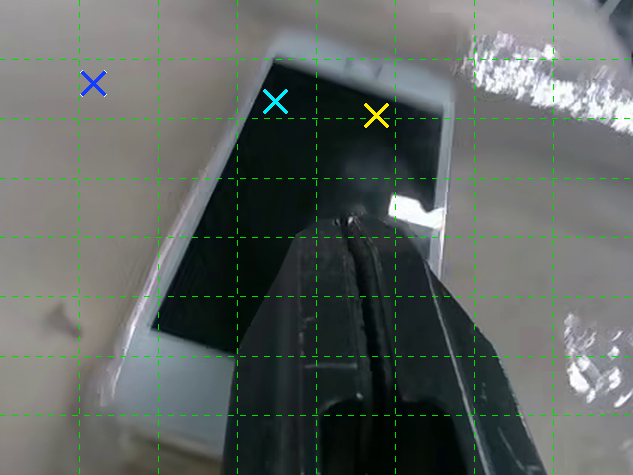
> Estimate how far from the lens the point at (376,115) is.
Looks like 6.6 inches.
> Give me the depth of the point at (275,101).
About 6.3 inches from the camera.
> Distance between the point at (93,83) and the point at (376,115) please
The distance is about 3.2 inches.
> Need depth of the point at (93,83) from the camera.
5.8 inches from the camera.
